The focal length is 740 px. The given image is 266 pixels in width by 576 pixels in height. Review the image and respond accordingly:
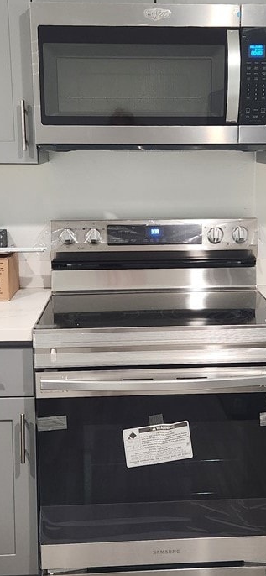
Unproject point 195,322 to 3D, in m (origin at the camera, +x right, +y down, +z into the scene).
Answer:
(0.19, 0.10, 2.15)

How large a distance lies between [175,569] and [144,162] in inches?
53.6

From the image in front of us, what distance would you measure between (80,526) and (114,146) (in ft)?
3.78

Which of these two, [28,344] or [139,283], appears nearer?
[28,344]

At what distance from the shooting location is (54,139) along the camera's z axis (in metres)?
2.25

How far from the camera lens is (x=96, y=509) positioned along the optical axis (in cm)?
218

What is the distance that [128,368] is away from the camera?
2.10 meters

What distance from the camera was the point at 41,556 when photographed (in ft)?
7.25

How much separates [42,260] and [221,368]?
866mm

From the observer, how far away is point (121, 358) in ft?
6.86

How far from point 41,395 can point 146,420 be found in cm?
31

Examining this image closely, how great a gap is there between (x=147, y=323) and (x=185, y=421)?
0.30m

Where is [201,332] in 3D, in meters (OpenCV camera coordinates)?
(0.20, 0.13, 2.09)

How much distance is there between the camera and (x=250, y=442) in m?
2.16

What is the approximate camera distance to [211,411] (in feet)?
7.01

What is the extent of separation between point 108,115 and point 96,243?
48 centimetres

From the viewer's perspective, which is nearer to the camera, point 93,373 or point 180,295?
point 93,373

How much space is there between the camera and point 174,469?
2.16 metres

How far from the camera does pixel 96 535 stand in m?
2.20

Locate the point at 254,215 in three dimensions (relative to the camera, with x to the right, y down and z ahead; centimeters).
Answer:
(44, -26, 266)

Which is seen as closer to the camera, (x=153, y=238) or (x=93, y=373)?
(x=93, y=373)
